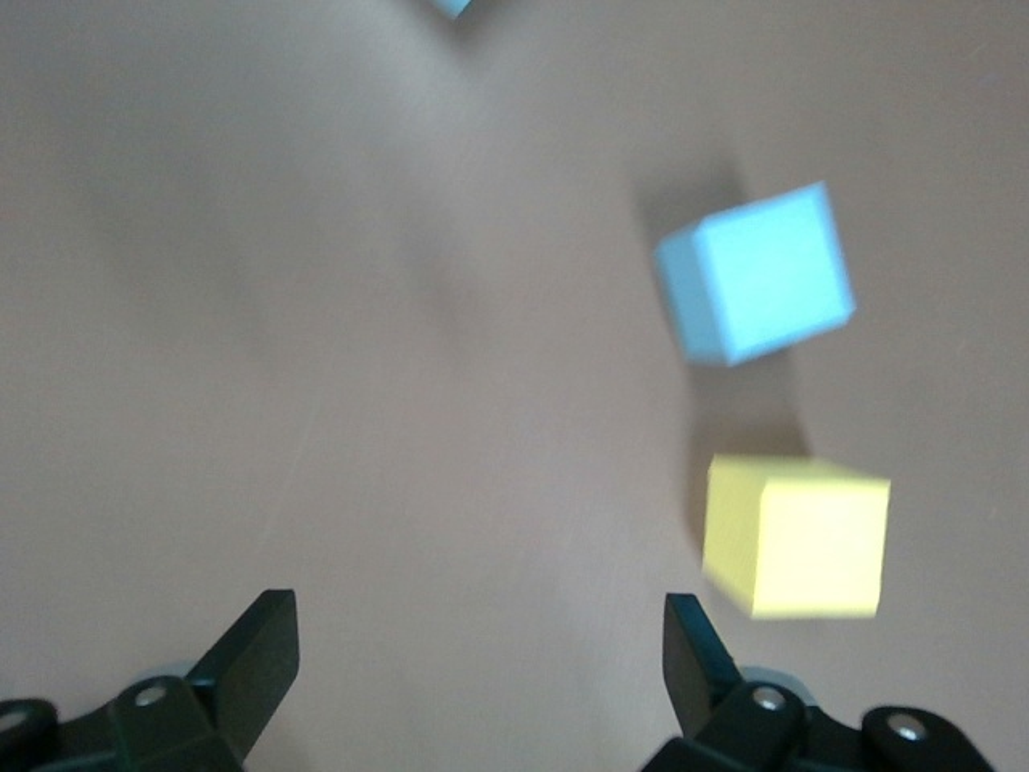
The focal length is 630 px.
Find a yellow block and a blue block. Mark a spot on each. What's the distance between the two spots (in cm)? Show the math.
Yellow block: at (795, 529), depth ≈ 28.5 cm
Blue block: at (756, 274), depth ≈ 27.5 cm
Offset in the image plane ≈ 11.7 cm
Depth offset = 28.5 − 27.5 = 1.0 cm
Distance = √(offset in the image plane² + depth offset²) = √(11.7² + 1.0²) = 11.7 cm
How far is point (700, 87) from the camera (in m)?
0.324
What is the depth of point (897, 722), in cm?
9.5
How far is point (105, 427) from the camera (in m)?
0.308
